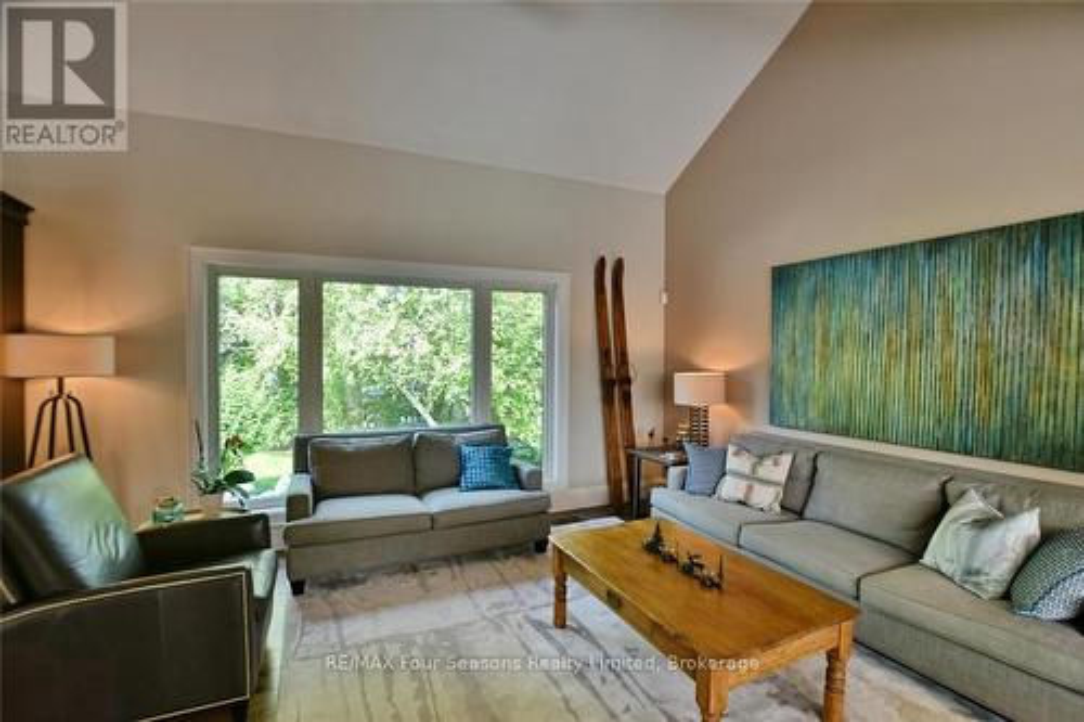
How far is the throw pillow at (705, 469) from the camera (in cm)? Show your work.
Edges: (705, 445), (705, 496)
Real size ≈ 36.2 cm
Size in pixels = 496 − 445 = 51 px
Focal length ≈ 520 px
Depth = focal length × real size / size in pixels = 520 × 36.2 / 51 = 369.1 cm
